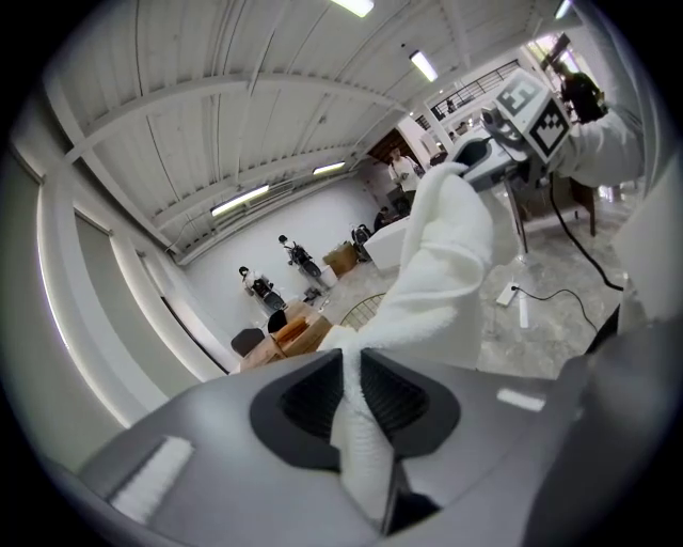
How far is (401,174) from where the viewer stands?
97.28 inches

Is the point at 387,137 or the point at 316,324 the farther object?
the point at 387,137

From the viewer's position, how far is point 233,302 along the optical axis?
117.98 inches

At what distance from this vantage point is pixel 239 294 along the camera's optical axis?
310.5cm

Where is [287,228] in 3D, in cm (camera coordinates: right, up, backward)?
(-146.3, 115.2, -398.3)

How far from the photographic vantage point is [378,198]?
5.922 m

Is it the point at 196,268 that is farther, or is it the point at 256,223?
the point at 256,223

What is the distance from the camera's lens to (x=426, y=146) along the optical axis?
4146mm

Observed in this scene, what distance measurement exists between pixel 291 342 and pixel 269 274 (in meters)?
2.519

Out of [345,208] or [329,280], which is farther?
[345,208]

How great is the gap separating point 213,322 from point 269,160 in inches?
118.17

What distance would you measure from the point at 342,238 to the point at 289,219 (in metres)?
1.676

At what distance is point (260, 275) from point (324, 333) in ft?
7.076

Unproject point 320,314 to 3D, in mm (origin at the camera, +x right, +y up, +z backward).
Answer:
(-240, -449, -1640)

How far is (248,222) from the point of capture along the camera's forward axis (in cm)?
329.6

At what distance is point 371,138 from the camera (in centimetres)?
367.8

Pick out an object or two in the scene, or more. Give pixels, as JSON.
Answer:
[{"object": "towel", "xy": [449, 247]}]

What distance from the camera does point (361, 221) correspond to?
545.2 centimetres
